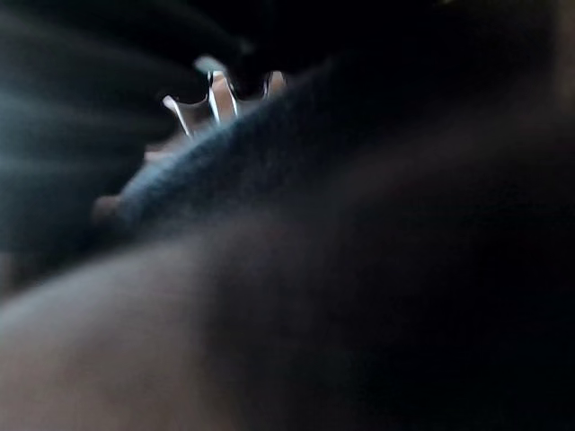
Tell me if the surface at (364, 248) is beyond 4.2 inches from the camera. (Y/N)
N
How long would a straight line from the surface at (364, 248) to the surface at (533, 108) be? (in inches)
Approx. 2.0 inches
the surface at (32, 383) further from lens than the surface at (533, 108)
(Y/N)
Y
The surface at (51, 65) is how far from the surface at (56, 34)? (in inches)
Approx. 0.5 inches
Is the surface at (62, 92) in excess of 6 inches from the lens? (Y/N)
N
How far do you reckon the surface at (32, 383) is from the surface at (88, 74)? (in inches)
Approx. 4.0 inches
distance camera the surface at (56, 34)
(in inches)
Approx. 2.6 inches
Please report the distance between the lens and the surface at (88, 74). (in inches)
Approx. 3.2 inches
